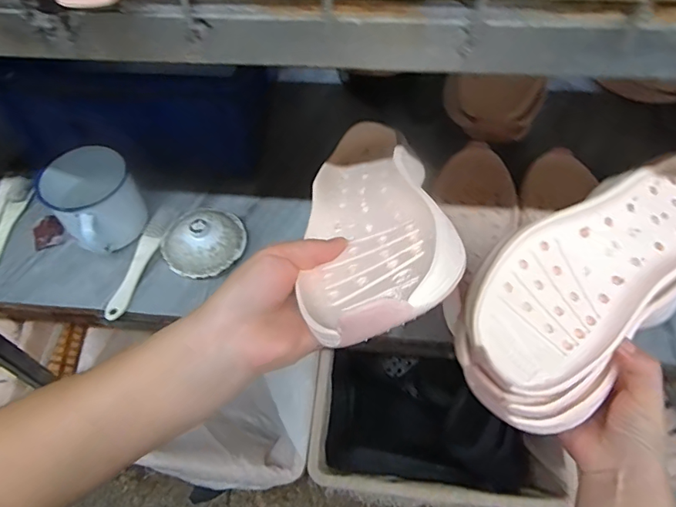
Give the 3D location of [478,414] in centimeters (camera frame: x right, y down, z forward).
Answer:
(25.7, 29.7, 92.7)

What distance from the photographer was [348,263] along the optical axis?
12.46 inches

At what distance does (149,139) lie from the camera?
62.5cm

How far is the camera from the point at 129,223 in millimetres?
619

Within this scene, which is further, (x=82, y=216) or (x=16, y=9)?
(x=82, y=216)

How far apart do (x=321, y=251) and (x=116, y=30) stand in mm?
180

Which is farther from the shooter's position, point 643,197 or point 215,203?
point 215,203

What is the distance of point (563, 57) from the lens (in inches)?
9.12

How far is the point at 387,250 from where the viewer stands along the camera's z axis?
12.00 inches

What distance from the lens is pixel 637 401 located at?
0.372 m

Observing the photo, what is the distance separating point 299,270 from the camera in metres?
0.314

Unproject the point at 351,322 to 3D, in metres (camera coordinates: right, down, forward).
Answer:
(0.006, 0.032, 0.226)

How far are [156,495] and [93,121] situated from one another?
1130 mm

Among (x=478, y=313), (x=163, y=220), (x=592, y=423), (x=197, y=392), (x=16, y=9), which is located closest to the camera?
(x=16, y=9)

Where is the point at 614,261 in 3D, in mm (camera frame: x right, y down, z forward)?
(214, 5, 389)

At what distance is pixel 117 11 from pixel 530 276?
0.324m

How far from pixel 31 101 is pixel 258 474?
0.728 m

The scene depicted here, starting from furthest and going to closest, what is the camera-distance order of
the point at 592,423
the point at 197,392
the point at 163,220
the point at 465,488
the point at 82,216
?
the point at 465,488 > the point at 163,220 > the point at 82,216 > the point at 592,423 > the point at 197,392

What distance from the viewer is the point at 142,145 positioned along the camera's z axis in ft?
2.060

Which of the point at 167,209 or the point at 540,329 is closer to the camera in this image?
the point at 540,329

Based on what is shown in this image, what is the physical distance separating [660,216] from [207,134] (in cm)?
55.8

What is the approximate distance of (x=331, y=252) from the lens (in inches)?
13.03

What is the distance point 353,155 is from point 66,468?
0.333 m
